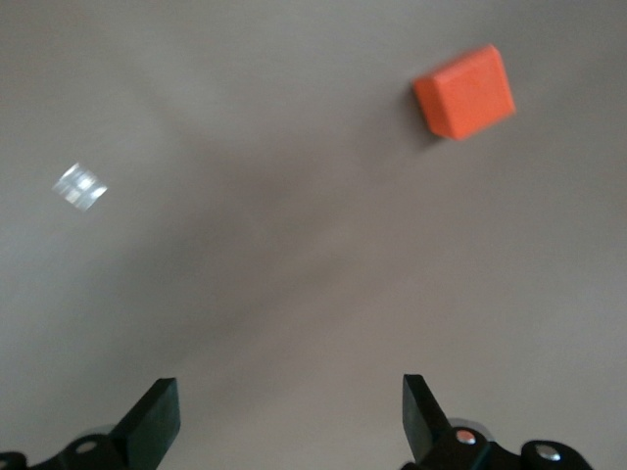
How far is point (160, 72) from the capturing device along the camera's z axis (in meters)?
0.289

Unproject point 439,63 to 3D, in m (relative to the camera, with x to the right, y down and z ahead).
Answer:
(0.100, -0.144, 0.308)

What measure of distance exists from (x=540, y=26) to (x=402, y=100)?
0.124 m

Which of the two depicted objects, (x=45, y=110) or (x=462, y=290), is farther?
(x=462, y=290)

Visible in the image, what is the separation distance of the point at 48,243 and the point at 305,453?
1.184 feet

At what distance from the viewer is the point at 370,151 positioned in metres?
0.329

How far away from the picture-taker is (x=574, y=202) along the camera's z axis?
36.8cm

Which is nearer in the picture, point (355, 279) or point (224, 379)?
point (355, 279)

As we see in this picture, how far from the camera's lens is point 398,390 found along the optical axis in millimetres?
434

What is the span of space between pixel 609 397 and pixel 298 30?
557mm

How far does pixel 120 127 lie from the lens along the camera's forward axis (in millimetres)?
301

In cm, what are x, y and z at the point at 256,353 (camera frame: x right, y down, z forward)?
(-6.3, 11.9, 39.4)

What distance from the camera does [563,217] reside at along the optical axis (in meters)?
0.373

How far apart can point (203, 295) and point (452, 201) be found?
9.92 inches

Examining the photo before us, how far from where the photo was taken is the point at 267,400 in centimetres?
42.0

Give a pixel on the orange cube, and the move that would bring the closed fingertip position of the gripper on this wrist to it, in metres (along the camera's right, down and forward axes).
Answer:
(465, 92), offset (0.118, -0.168, 0.108)

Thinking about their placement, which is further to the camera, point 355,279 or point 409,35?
point 355,279

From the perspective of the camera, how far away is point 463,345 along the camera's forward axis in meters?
0.419
